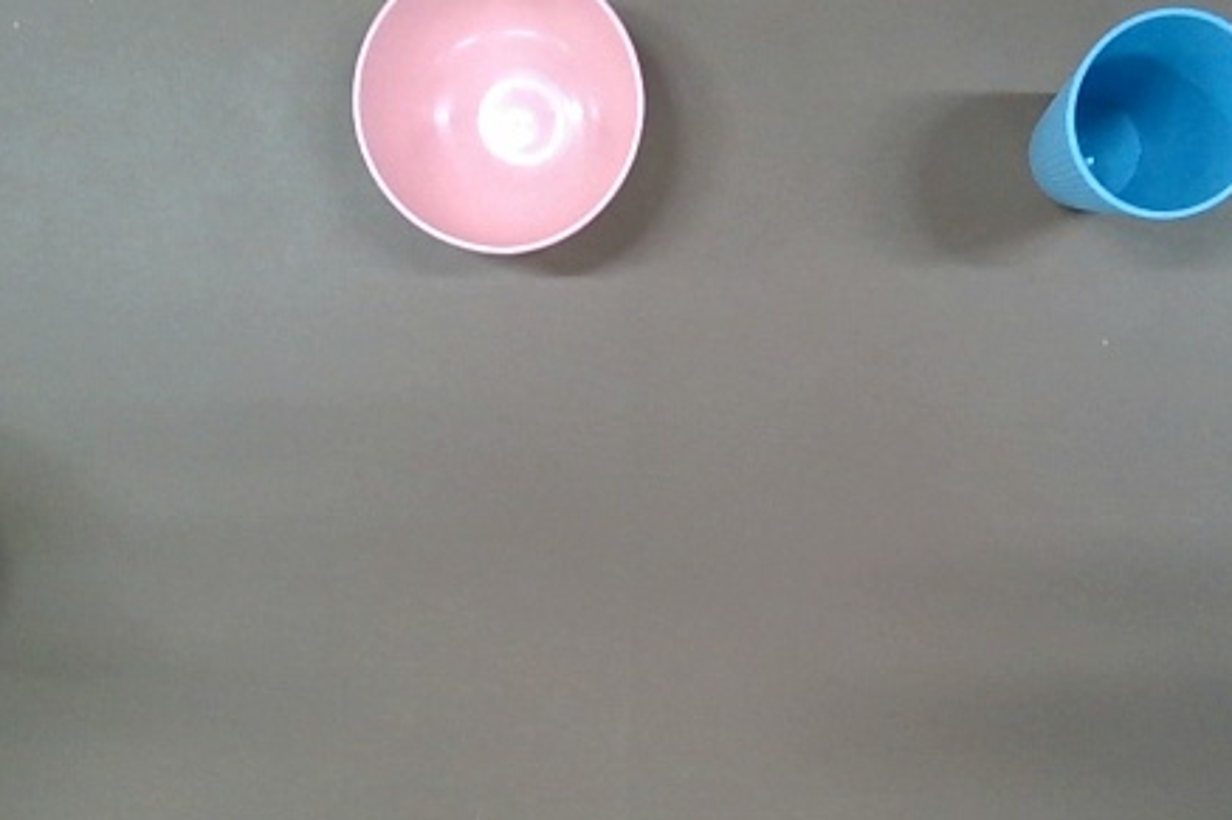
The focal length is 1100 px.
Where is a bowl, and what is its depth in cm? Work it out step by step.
Location: (497, 91)
Edge pixels: (356, 101), (644, 101)
Size in the image = 644 - 356 = 288 px
Physical size ≈ 13.5 cm
Distance from the camera = focal length × physical size / size in the image = 1100 × 13.5 / 288 = 51.6 cm
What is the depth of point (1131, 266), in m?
0.550
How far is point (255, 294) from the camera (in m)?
0.572
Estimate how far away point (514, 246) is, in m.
0.510
